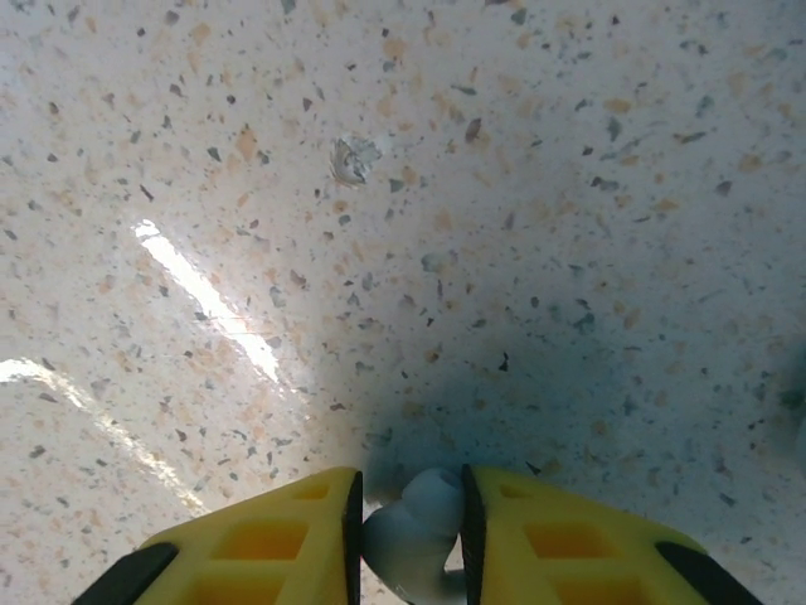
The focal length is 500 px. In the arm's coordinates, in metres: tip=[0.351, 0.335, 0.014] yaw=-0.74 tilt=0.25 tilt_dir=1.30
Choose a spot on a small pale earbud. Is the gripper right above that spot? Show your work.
Small pale earbud: pixel (406, 536)
Where the gripper would land: (412, 490)
Error right in the picture ~ 0.001 m
Error up in the picture ~ -0.001 m
Picture right, in the arm's axes = (cos(yaw), sin(yaw)) = (cos(-0.74), sin(-0.74)) = (0.738, -0.674)
Picture up, in the arm's axes = (-sin(yaw), cos(yaw)) = (0.674, 0.738)
Move = error right * picture right + error up * picture up = 0.001 * (0.738, -0.674) + (-0.001) * (0.674, 0.738) = (0.000, -0.001) m
Goal = tip + move = (0.351, 0.335) + (0.000, -0.001) = (0.351, 0.334) m
Distance to move = sqrt(0.000**2 + (-0.001)**2) = 0.001 m
Lined up (within 0.02 m)? 0.001 < 0.02, so yes
